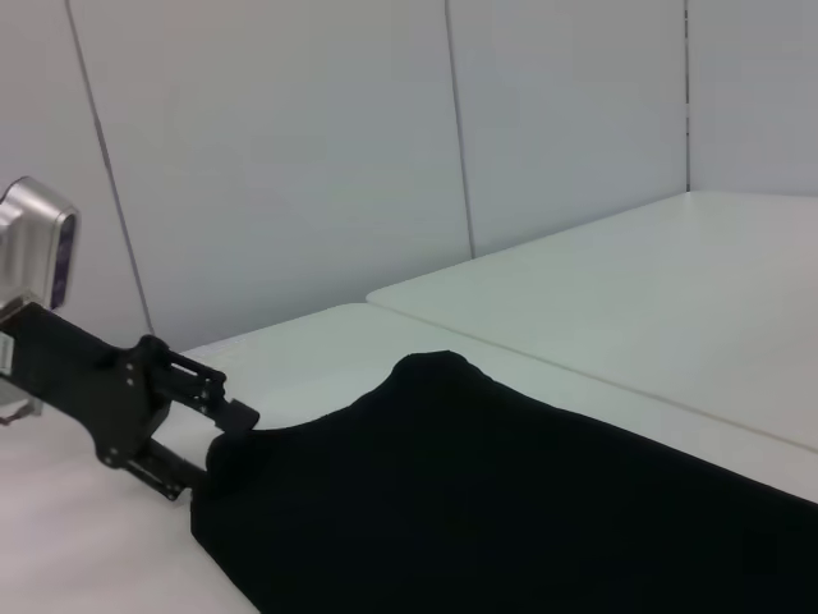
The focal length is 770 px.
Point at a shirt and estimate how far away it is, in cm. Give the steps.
Pixel: (511, 500)
Edge pixels: (203, 482), (759, 482)
Size in pixels = 759 - 203 = 556 px
True size: about 32.3 cm
Depth = focal length * true size / size in pixels = 770 * 32.3 / 556 = 44.7 cm
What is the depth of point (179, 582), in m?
0.400
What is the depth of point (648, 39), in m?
1.060
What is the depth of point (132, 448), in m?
0.462
